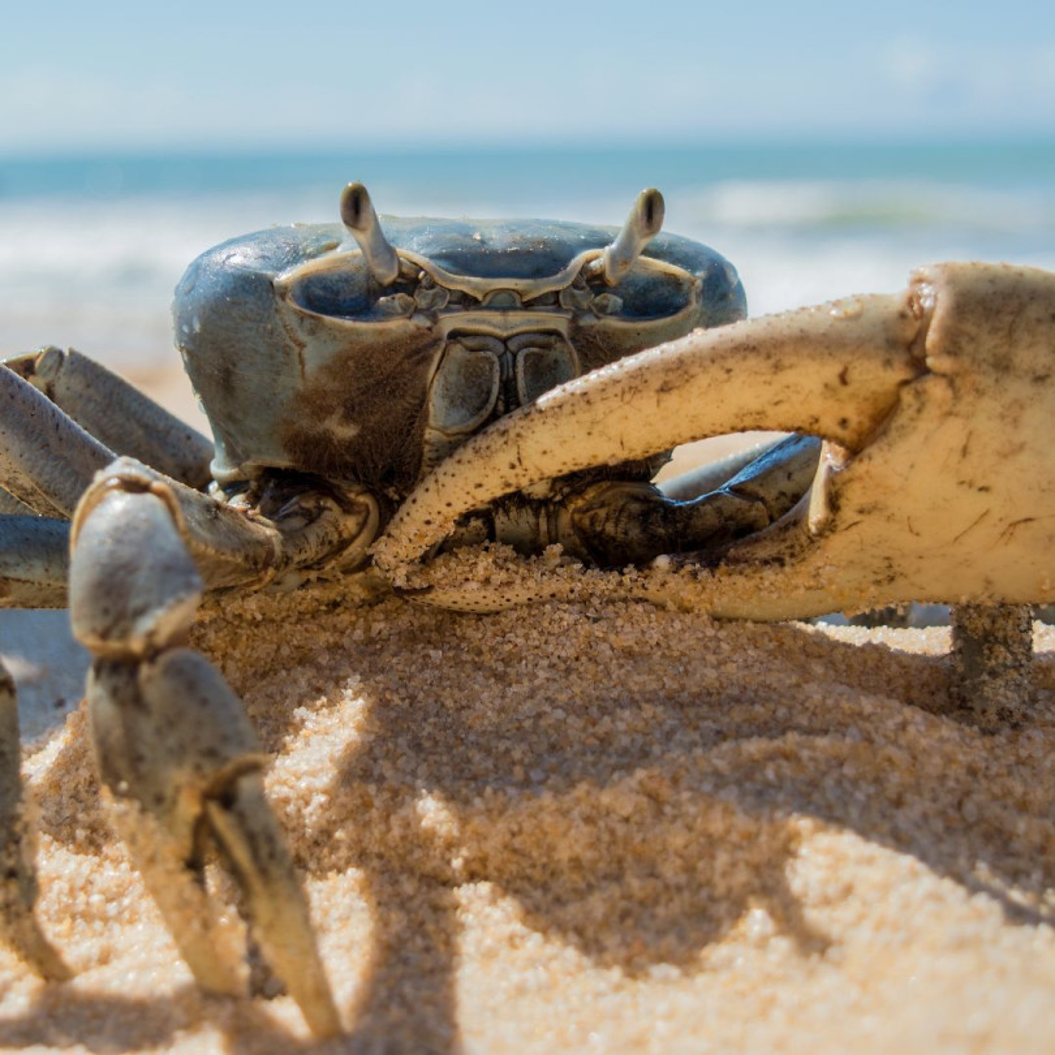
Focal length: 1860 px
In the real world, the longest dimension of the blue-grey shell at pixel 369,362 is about 0.082 meters.
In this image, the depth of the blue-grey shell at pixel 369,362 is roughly 0.271 meters.
